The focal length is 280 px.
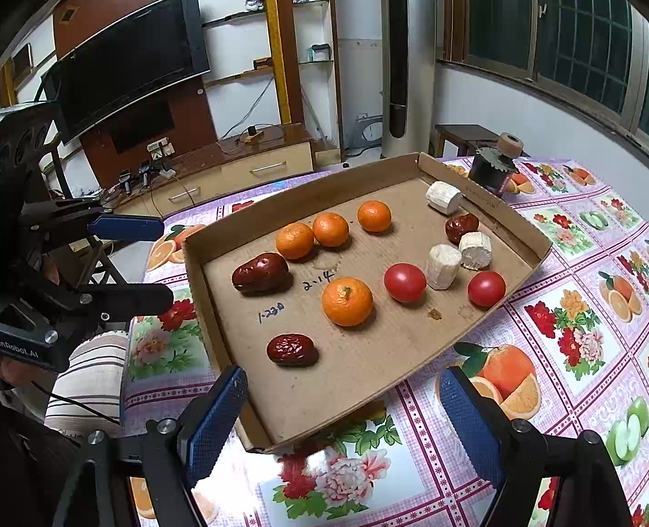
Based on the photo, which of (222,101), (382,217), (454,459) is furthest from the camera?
(222,101)

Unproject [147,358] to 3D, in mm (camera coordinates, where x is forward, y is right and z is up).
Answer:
(194, -153, -76)

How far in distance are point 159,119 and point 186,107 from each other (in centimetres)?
22.0

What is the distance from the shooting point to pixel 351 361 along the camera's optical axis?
18.6 centimetres

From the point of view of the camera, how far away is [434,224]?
281 mm

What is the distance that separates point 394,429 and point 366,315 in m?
0.082

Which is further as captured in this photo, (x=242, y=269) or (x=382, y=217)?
(x=382, y=217)

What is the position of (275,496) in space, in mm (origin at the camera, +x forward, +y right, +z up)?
(126, -34, -142)

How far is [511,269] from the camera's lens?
0.233 meters

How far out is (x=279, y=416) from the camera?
16.3 cm

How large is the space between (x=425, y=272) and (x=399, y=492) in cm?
17.5

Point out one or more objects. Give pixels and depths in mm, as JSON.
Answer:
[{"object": "shallow cardboard tray", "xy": [507, 217], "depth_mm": 245}, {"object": "TV cabinet", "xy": [226, 172], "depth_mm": 1651}]

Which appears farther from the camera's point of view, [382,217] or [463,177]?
[463,177]

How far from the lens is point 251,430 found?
134 mm

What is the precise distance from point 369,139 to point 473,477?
2372 millimetres

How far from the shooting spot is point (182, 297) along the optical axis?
241mm

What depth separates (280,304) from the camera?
22.5cm

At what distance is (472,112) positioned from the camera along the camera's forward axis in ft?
4.814
